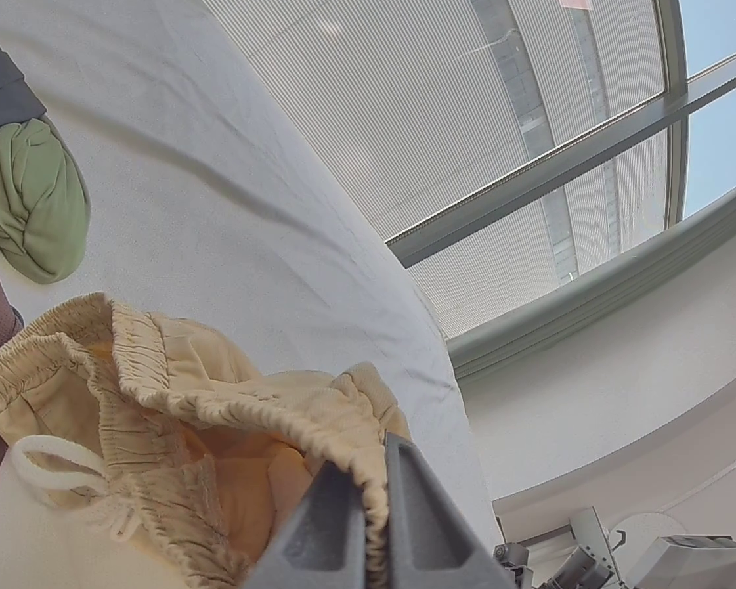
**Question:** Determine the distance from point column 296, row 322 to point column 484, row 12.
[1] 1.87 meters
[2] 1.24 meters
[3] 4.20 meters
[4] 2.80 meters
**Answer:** [2]

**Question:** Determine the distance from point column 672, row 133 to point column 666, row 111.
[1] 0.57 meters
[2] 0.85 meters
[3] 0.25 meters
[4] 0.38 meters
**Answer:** [3]

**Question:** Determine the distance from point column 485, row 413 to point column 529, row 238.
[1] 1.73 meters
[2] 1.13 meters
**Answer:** [2]

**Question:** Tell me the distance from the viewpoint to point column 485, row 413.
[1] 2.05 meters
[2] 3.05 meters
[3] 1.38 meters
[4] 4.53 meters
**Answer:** [1]

